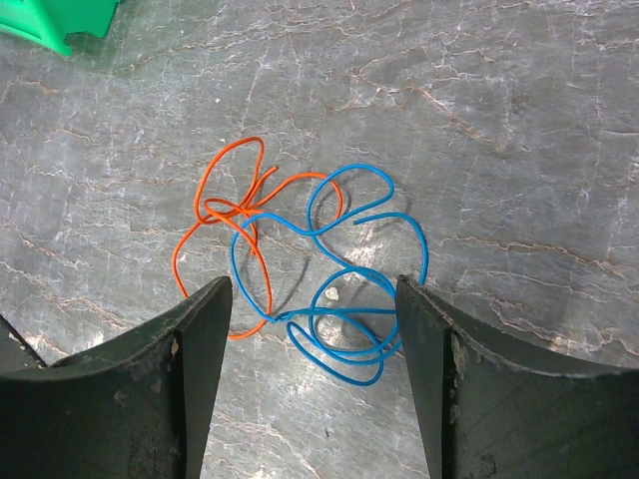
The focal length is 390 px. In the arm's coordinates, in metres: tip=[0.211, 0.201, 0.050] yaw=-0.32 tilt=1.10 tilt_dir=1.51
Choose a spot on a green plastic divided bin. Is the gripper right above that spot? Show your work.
Green plastic divided bin: pixel (43, 22)
Where the gripper would land: (349, 290)
Error right in the picture ≈ -0.186 m
Error up in the picture ≈ 0.172 m
Picture right, in the arm's axes = (cos(yaw), sin(yaw)) = (cos(-0.32), sin(-0.32)) = (0.949, -0.315)
Picture up, in the arm's axes = (-sin(yaw), cos(yaw)) = (0.315, 0.949)
Move = error right · picture right + error up · picture up = -0.186 · (0.949, -0.315) + 0.172 · (0.315, 0.949) = (-0.122, 0.222) m
New position = tip + move = (0.211, 0.201) + (-0.122, 0.222) = (0.089, 0.423) m
Distance to move = √((-0.122)² + 0.222²) = 0.253 m
Lined up (within 0.02 m)? 0.253 ≥ 0.02, so no
